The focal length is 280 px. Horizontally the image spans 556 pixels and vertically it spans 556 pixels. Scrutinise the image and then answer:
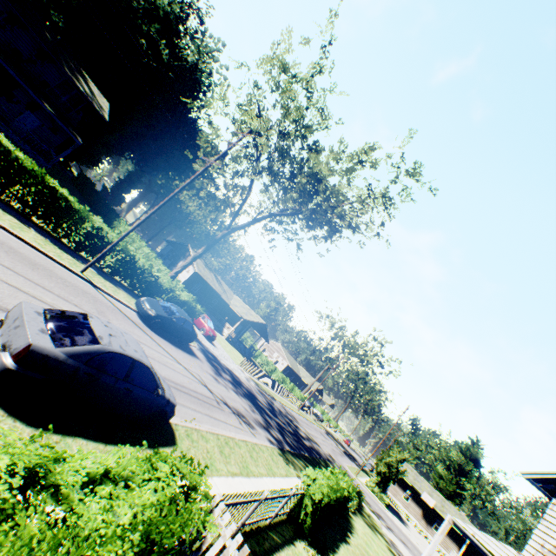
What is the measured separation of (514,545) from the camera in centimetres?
6906

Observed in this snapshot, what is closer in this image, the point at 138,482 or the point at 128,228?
the point at 138,482

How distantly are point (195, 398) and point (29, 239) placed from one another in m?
9.91

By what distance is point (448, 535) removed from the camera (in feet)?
135

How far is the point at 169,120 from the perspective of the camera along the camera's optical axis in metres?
50.8

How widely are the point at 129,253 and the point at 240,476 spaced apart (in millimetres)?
14655

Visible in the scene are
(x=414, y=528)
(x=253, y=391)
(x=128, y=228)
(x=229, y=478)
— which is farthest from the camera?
(x=414, y=528)

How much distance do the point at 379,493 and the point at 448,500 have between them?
89.2 ft

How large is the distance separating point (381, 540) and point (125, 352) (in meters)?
23.8

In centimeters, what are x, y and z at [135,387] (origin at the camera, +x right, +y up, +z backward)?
(-342, -265, -670)

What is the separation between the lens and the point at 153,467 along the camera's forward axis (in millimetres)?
3793

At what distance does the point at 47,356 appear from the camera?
5039 mm

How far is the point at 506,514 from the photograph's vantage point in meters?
73.3

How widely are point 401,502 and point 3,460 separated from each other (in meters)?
59.1

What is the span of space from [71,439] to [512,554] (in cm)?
1647

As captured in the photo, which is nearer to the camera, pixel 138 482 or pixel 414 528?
pixel 138 482

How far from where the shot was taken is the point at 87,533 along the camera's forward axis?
239 cm

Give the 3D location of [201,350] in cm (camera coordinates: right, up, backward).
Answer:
(-619, -584, -2239)

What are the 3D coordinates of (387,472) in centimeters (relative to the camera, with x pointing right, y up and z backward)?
(1473, -2602, -3725)

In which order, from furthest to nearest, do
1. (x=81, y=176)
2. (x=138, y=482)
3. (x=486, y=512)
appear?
(x=486, y=512) → (x=81, y=176) → (x=138, y=482)

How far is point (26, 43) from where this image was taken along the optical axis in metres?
23.5

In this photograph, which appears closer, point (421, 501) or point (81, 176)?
point (421, 501)

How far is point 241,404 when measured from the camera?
1886 cm
